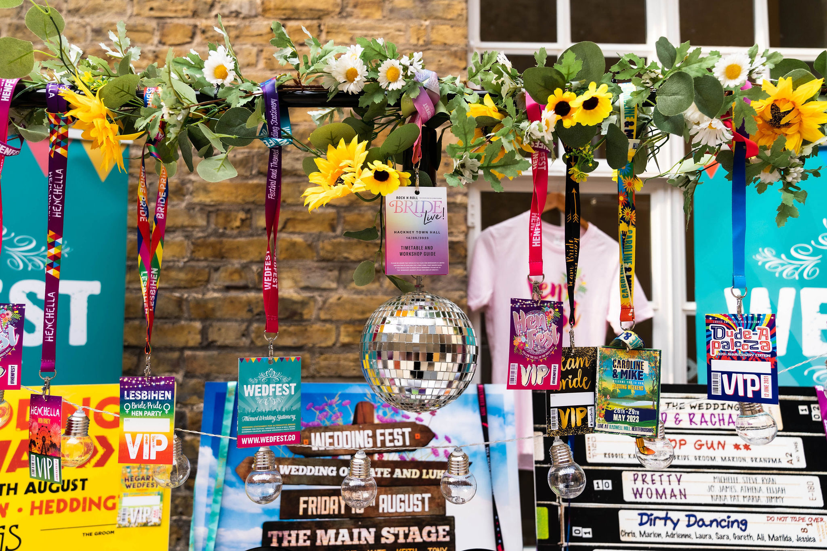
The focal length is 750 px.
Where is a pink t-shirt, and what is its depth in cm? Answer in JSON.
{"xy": [513, 283], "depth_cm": 207.0}
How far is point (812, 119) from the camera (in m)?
1.232
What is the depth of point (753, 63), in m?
1.248
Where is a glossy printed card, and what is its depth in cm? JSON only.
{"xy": [742, 358], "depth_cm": 128.5}
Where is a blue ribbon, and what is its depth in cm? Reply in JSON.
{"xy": [738, 216], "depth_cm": 132.3}
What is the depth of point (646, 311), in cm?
209.6
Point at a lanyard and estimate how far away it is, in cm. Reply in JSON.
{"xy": [53, 224], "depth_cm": 133.8}
